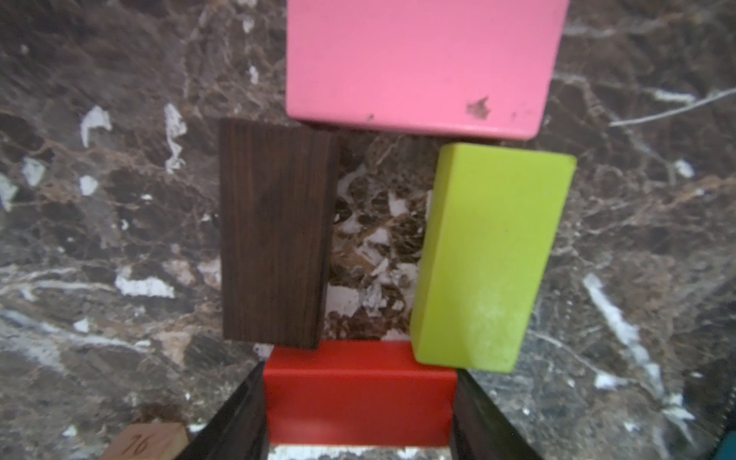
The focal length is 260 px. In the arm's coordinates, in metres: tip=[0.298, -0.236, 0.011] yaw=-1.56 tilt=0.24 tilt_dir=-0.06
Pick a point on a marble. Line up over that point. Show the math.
Marble: at (116, 353)
Going straight down, the gripper lands at: (360, 374)
Gap right in the picture ~ -0.094 m
Gap up in the picture ~ 0.005 m
Picture right, in the arm's axes = (cos(yaw), sin(yaw)) = (cos(-1.56), sin(-1.56)) = (0.011, -1.000)
Picture up, in the arm's axes = (-sin(yaw), cos(yaw)) = (1.000, 0.011)
Move = gap right * picture right + gap up * picture up = -0.094 * (0.011, -1.000) + 0.005 * (1.000, 0.011) = (0.004, 0.094) m
Goal = tip + move = (0.298, -0.236) + (0.004, 0.094) = (0.302, -0.142) m
Distance to move = sqrt(0.004**2 + 0.094**2) = 0.094 m
Lined up already (within 0.02 m)? 0.094 >= 0.02, so no
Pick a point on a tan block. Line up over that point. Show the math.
Tan block: at (147, 441)
Going straight down, the gripper lands at: (360, 374)
Gap right in the picture ~ -0.082 m
Gap up in the picture ~ -0.026 m
Picture right, in the arm's axes = (cos(yaw), sin(yaw)) = (cos(-1.56), sin(-1.56)) = (0.011, -1.000)
Picture up, in the arm's axes = (-sin(yaw), cos(yaw)) = (1.000, 0.011)
Move = gap right * picture right + gap up * picture up = -0.082 * (0.011, -1.000) + (-0.026) * (1.000, 0.011) = (-0.027, 0.082) m
Goal = tip + move = (0.298, -0.236) + (-0.027, 0.082) = (0.271, -0.154) m
Distance to move = sqrt((-0.027)**2 + 0.082**2) = 0.086 m
Lined up already (within 0.02 m)? 0.086 >= 0.02, so no
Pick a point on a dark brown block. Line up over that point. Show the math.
Dark brown block: at (277, 161)
Going straight down, the gripper lands at: (360, 374)
Gap right in the picture ~ -0.020 m
Gap up in the picture ~ 0.071 m
Picture right, in the arm's axes = (cos(yaw), sin(yaw)) = (cos(-1.56), sin(-1.56)) = (0.011, -1.000)
Picture up, in the arm's axes = (-sin(yaw), cos(yaw)) = (1.000, 0.011)
Move = gap right * picture right + gap up * picture up = -0.020 * (0.011, -1.000) + 0.071 * (1.000, 0.011) = (0.071, 0.021) m
Goal = tip + move = (0.298, -0.236) + (0.071, 0.021) = (0.369, -0.215) m
Distance to move = sqrt(0.071**2 + 0.021**2) = 0.074 m
Lined up already (within 0.02 m)? 0.074 >= 0.02, so no
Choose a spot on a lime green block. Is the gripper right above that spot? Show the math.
Lime green block: at (499, 195)
Going straight down, the gripper lands at: (360, 374)
Gap right in the picture ~ 0.036 m
Gap up in the picture ~ 0.064 m
Picture right, in the arm's axes = (cos(yaw), sin(yaw)) = (cos(-1.56), sin(-1.56)) = (0.011, -1.000)
Picture up, in the arm's axes = (-sin(yaw), cos(yaw)) = (1.000, 0.011)
Move = gap right * picture right + gap up * picture up = 0.036 * (0.011, -1.000) + 0.064 * (1.000, 0.011) = (0.064, -0.035) m
Goal = tip + move = (0.298, -0.236) + (0.064, -0.035) = (0.362, -0.271) m
Distance to move = sqrt(0.064**2 + (-0.035)**2) = 0.073 m
Lined up (within 0.02 m)? 0.073 >= 0.02, so no
